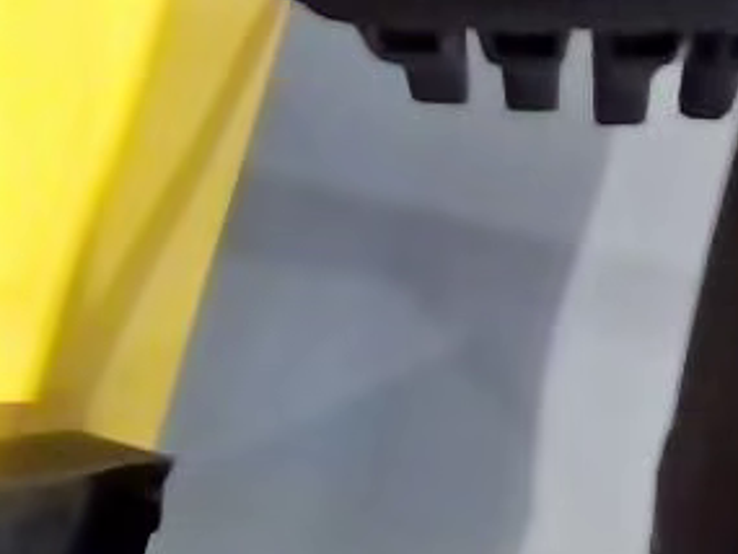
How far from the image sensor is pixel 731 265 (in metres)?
0.059

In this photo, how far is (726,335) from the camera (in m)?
0.059

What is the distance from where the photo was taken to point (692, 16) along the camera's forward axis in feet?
0.180

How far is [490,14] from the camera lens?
2.47 inches
